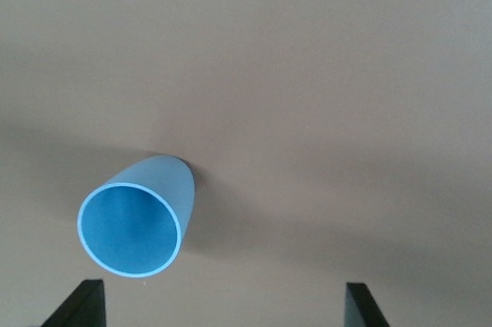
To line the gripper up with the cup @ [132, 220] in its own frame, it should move 97mm left and 31mm down.
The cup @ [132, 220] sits 222mm from the gripper's fingertips.
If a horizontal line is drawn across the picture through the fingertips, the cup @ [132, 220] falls above it.
